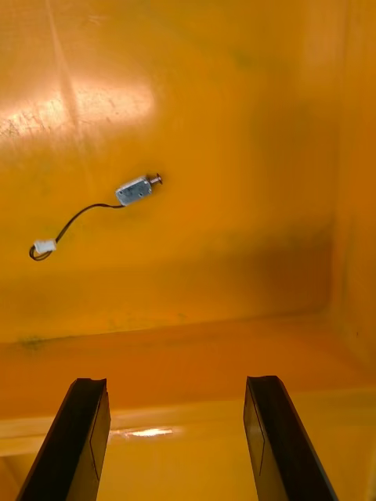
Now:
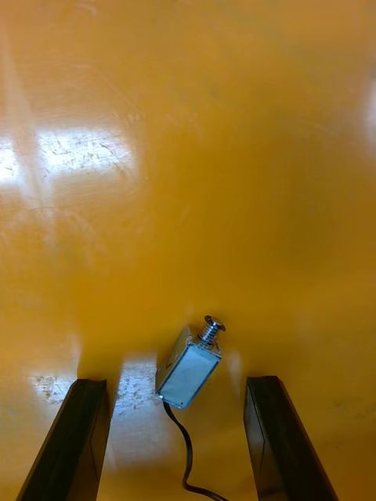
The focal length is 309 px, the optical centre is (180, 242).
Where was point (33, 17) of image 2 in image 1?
[68, 25]
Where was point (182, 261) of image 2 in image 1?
[142, 148]
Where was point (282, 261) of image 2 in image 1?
[192, 149]
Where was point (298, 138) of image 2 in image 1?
[196, 84]
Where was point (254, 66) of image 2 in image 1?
[172, 48]
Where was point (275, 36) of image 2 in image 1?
[182, 32]
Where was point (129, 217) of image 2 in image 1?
[115, 125]
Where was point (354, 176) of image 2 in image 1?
[226, 104]
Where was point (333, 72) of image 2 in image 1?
[211, 50]
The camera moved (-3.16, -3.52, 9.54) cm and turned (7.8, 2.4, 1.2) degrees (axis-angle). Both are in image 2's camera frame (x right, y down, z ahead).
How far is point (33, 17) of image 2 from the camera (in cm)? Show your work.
In image 1: (68, 25)
Lens distortion: too large to triangulate
Depth by eye ≈ 7.2 cm
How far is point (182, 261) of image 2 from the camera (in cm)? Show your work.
In image 1: (142, 148)
Lens distortion: small
Corrected for the turn = (142, 148) rotated by (-7.8, -2.4, -1.2) degrees = (129, 193)
Parallax in y = 193 − 261 = -68 px
Pixels from centre = 193 − 242 = -49 px
Depth = (focal length × move down − pixels from centre × move ahead) / parallax = (309 × (-3.52) − (-49) × 9.54) / (-68) = (-1087.68 − (-467.46)) / (-68) = -620.22 / (-68) = 9.1 cm
